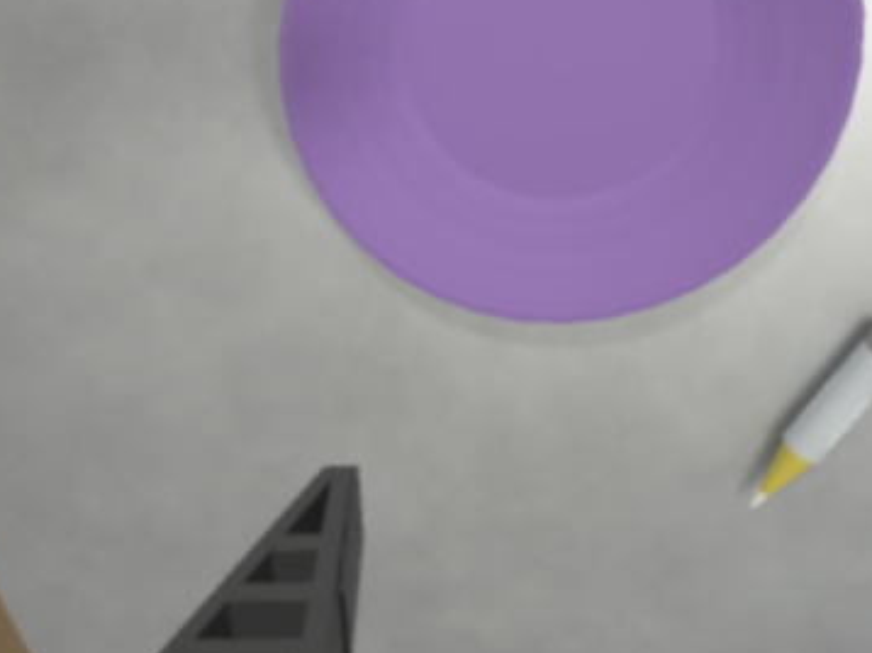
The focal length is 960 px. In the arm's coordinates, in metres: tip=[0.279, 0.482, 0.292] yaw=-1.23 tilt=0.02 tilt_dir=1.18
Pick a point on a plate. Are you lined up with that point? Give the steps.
Plate: at (571, 40)
Where the gripper would land: (542, 68)
Error right in the image ≈ 0.009 m
Error up in the image ≈ 0.008 m
Image right, in the arm's axes = (cos(yaw), sin(yaw)) = (cos(-1.23), sin(-1.23)) = (0.334, -0.942)
Image up, in the arm's axes = (-sin(yaw), cos(yaw)) = (0.942, 0.334)
Move = error right × image right + error up × image up = 0.009 × (0.334, -0.942) + 0.008 × (0.942, 0.334) = (0.011, -0.006) m
Target = tip + move = (0.279, 0.482) + (0.011, -0.006) = (0.290, 0.476) m
Distance to move = √(0.011² + (-0.006)²) = 0.013 m
Lined up (within 0.02 m)? 0.013 < 0.02, so yes
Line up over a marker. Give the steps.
Marker: at (839, 405)
Where the gripper would land: (542, 68)
Error right in the image ≈ 0.110 m
Error up in the image ≈ -0.126 m
Image right, in the arm's axes = (cos(yaw), sin(yaw)) = (cos(-1.23), sin(-1.23)) = (0.334, -0.942)
Image up, in the arm's axes = (-sin(yaw), cos(yaw)) = (0.942, 0.334)
Move = error right × image right + error up × image up = 0.110 × (0.334, -0.942) + (-0.126) × (0.942, 0.334) = (-0.082, -0.146) m
Target = tip + move = (0.279, 0.482) + (-0.082, -0.146) = (0.197, 0.336) m
Distance to move = √((-0.082)² + (-0.146)²) = 0.167 m
Lined up before the move (within 0.02 m)? 0.167 ≥ 0.02, so no
